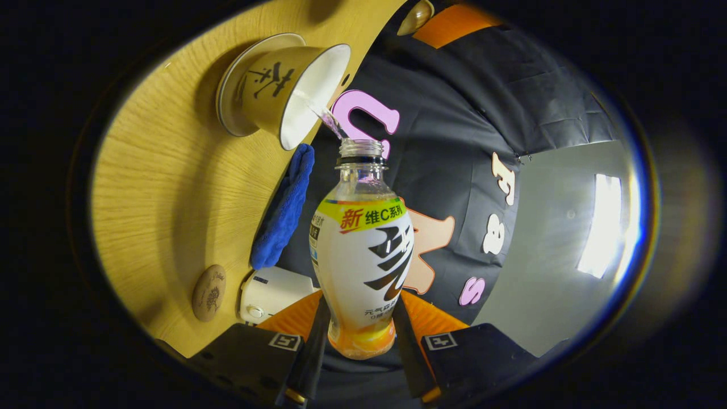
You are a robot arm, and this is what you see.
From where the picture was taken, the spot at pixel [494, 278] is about 0.895 m away.
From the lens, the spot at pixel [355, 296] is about 0.087 m away.
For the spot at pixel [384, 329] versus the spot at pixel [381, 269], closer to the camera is the spot at pixel [381, 269].
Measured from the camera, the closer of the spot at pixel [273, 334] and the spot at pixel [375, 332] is the spot at pixel [273, 334].
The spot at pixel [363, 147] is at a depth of 0.093 m.
